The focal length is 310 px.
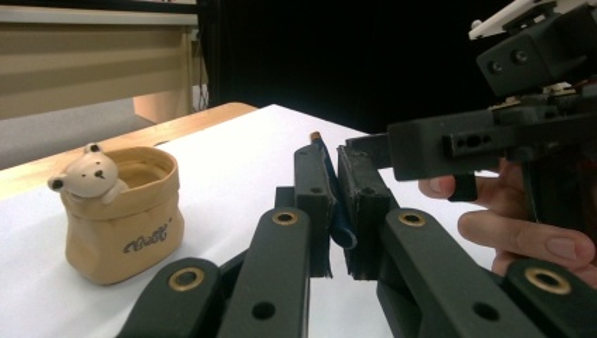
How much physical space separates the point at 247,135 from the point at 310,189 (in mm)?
413

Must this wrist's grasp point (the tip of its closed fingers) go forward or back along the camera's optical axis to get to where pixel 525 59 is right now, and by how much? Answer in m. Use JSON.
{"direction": "forward", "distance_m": 0.043}

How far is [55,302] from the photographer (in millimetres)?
209

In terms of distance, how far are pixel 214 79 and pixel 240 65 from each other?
0.747 ft

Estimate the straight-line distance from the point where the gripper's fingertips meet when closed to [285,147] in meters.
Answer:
0.36

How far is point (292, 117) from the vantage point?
575 millimetres

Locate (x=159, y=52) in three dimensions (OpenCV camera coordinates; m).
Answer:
(-0.742, -0.621, 1.626)

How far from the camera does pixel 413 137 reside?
118 millimetres

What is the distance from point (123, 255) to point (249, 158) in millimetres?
227

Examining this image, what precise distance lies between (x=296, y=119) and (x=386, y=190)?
1.646 ft

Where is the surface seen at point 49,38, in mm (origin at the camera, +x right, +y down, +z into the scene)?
(-1003, -525, 1223)

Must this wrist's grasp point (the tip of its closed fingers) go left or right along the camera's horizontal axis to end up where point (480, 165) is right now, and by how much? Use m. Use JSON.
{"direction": "right", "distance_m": 0.061}

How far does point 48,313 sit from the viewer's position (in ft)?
0.66

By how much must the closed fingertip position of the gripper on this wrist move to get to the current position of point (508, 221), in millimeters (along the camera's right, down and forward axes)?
(105, 27, 53)

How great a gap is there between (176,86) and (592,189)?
1.93 metres

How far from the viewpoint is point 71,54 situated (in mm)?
1300

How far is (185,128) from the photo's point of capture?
52.8 cm

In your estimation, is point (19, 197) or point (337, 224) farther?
point (19, 197)

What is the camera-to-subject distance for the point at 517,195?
0.18 metres

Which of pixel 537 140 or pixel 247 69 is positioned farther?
pixel 247 69

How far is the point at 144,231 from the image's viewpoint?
0.719 feet

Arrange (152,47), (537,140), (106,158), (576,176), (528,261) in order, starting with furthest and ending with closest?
(152,47) > (106,158) > (576,176) > (537,140) > (528,261)

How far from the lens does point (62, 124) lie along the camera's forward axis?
1.97 m

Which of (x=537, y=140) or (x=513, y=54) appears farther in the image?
(x=513, y=54)

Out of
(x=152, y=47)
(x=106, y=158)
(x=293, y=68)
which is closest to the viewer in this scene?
(x=106, y=158)

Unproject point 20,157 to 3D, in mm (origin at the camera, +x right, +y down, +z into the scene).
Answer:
(-1478, -63, 1611)

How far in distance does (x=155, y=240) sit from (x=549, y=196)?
253mm
